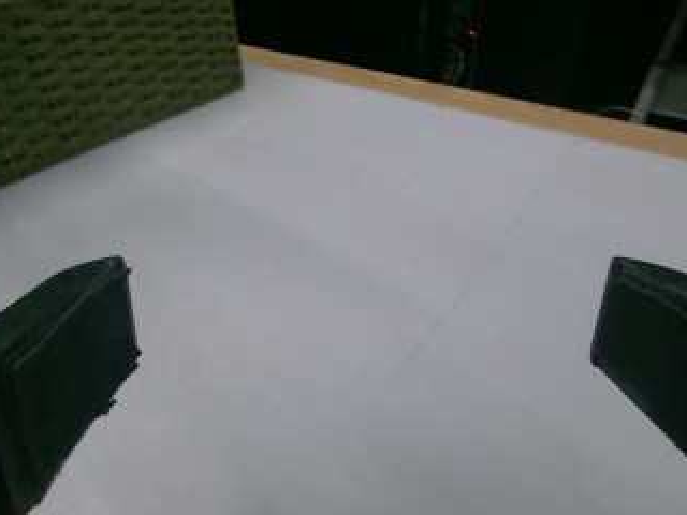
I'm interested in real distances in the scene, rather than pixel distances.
As the crow flies, the spot at (183, 127) to the spot at (512, 104) is 309 mm.
Measured from the camera, the closer of the spot at (445, 477) and the spot at (288, 277) is the spot at (445, 477).
The depth offset of the spot at (679, 211) relative to the spot at (359, 286) is 48 mm.
The spot at (183, 127) is at a depth of 410 mm.
As the crow flies, the spot at (679, 211) to the spot at (445, 477) is 239 mm.
The camera is separated from the spot at (512, 104) by 453 mm.
Along the camera's viewing axis, the spot at (402, 357) is 215 mm out.
distance from the spot at (359, 286) to the spot at (288, 277) is roughly 40 mm
